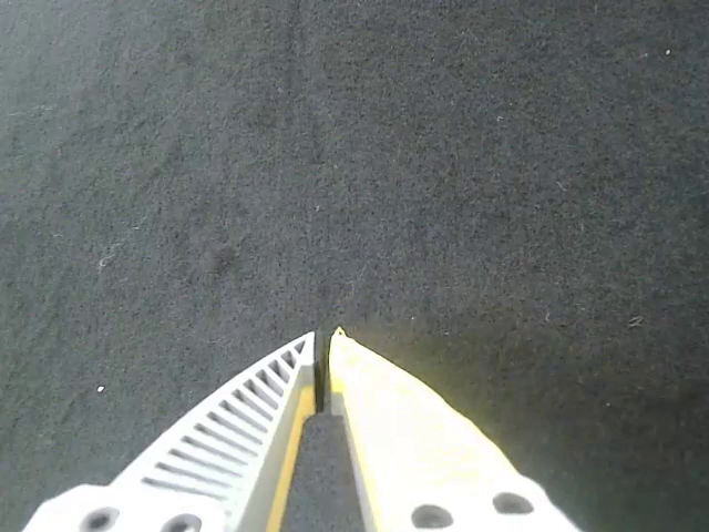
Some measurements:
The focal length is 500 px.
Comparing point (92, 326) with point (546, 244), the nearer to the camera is point (546, 244).
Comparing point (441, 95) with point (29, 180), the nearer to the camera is point (441, 95).
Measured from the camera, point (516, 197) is 17.5 centimeters away.
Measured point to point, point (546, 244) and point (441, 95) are 7.3 centimeters apart.
